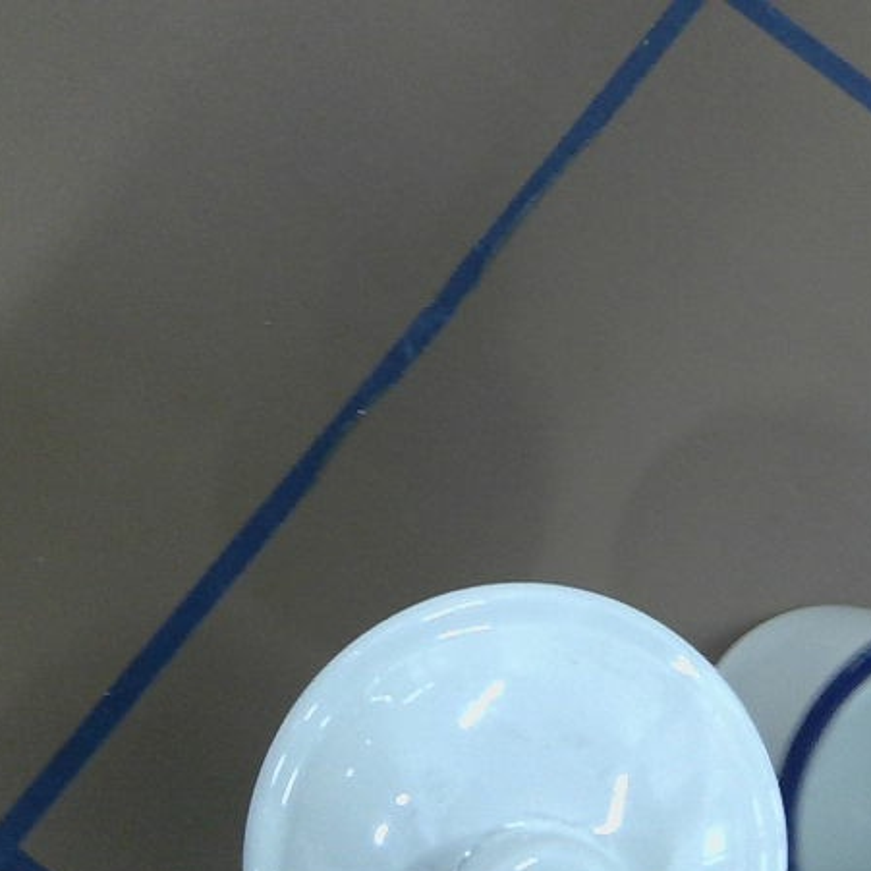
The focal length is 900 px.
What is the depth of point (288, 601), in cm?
30.9
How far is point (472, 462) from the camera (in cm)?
31.8
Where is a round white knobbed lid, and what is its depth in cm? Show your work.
Pixel: (522, 754)
Edge pixels: (269, 755), (765, 755)
Size in pixels = 765 - 269 = 496 px
Physical size ≈ 9.8 cm
Distance from the camera = focal length × physical size / size in pixels = 900 × 9.8 / 496 = 17.8 cm
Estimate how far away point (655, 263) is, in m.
0.328
